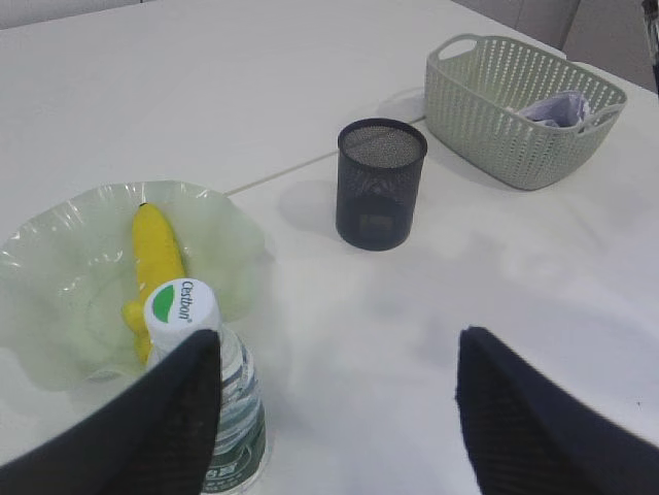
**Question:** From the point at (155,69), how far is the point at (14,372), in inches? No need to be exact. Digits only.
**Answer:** 20

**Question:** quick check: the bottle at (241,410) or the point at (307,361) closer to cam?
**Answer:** bottle at (241,410)

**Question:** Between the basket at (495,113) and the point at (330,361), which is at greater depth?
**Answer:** basket at (495,113)

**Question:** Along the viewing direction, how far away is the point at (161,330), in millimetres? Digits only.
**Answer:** 222

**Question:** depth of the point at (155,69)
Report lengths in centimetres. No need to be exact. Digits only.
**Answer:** 76

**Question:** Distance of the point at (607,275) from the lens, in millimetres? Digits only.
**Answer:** 489

